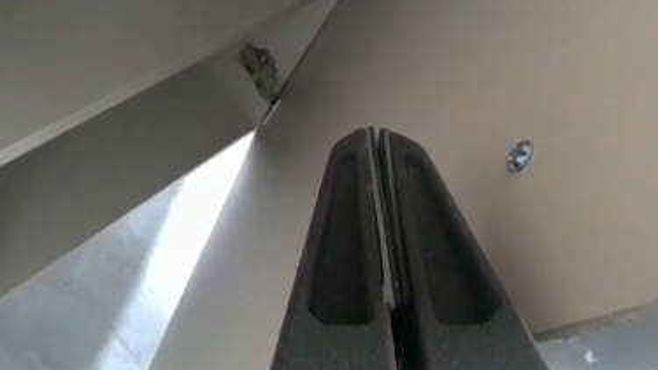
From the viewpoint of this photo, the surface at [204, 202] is seventy-nine centimetres away.
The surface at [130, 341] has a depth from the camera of sixty-eight centimetres.
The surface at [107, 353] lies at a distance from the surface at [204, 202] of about twenty-three centimetres.
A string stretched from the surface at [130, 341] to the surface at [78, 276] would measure ten centimetres.
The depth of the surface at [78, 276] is sixty-nine centimetres.
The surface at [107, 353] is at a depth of sixty-seven centimetres.
